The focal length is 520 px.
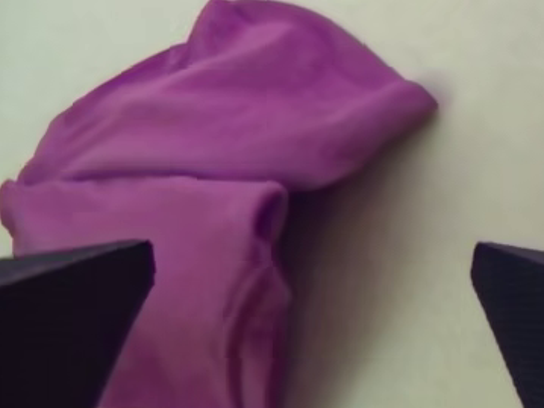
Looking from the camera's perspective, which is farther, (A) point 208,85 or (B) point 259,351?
(A) point 208,85

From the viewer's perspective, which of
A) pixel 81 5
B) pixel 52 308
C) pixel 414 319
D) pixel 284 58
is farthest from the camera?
pixel 81 5

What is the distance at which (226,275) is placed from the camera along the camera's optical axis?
18.9 cm

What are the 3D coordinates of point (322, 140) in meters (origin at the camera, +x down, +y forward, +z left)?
(-0.023, 0.191, -0.018)

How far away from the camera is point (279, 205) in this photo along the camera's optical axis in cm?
18.9

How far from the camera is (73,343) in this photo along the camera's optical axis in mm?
80

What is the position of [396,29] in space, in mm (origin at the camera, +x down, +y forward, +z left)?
(-75, 211, -53)

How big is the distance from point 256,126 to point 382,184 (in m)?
0.056

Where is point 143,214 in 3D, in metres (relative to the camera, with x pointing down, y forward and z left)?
(0.005, 0.216, 0.054)

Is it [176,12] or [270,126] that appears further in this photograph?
[176,12]

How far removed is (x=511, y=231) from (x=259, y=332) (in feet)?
0.323

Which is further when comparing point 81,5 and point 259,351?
point 81,5

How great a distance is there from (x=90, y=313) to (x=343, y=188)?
0.488 ft

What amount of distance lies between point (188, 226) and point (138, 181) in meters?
0.040

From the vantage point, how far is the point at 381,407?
19.3 cm

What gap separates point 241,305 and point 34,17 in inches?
18.59

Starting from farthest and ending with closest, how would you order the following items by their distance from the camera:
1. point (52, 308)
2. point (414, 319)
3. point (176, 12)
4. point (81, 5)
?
point (81, 5), point (176, 12), point (414, 319), point (52, 308)

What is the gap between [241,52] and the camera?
23.4cm

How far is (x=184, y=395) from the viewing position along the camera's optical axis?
7.82 inches

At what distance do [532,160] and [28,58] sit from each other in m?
0.493

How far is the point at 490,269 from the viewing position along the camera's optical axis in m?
0.100

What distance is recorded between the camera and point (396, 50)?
0.210 meters

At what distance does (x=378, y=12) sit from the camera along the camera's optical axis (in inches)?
8.59
